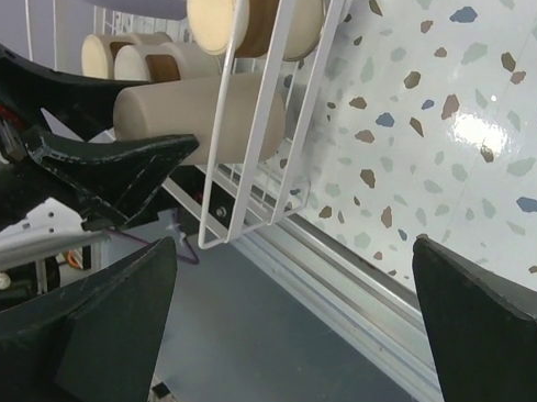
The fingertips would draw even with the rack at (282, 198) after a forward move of 18.4 cm.
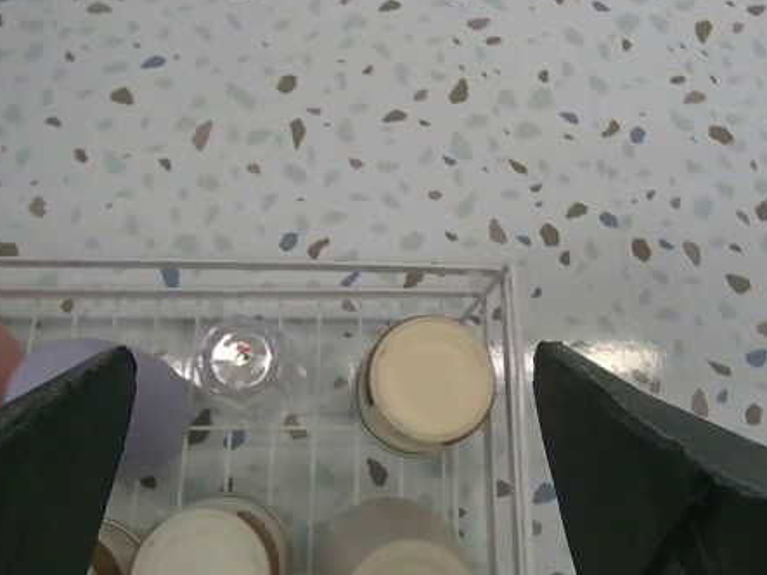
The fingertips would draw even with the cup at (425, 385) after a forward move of 9.5 cm.
